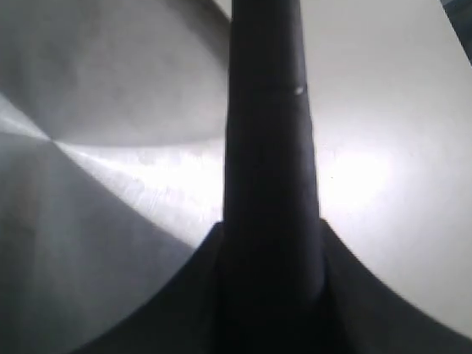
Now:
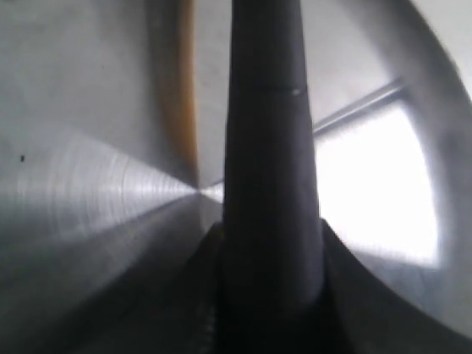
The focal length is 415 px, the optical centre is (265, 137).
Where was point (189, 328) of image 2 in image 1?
on the gripper
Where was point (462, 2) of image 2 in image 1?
hidden
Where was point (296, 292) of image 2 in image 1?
on the gripper
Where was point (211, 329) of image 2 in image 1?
on the gripper
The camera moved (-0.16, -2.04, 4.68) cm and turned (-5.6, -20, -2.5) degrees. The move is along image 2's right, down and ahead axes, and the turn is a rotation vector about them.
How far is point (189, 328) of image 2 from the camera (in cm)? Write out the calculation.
In image 1: it moves with the camera, so can't triangulate
Depth: about 6.5 cm
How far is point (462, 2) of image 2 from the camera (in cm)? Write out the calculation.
In image 1: hidden, so can't triangulate
Depth: about 23.2 cm
